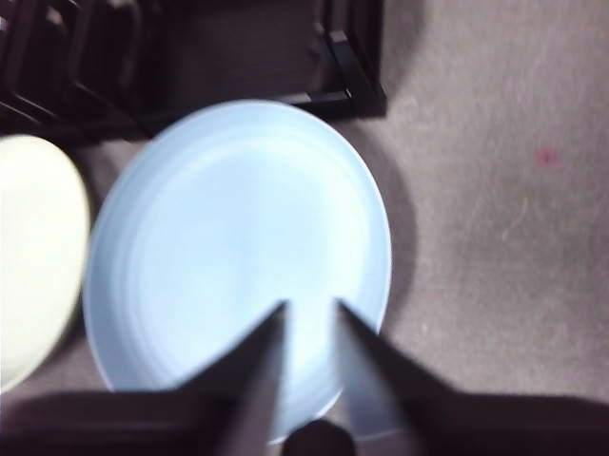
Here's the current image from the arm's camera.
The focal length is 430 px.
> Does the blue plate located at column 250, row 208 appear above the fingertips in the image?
yes
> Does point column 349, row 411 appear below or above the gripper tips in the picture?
below
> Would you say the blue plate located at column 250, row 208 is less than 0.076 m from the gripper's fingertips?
no
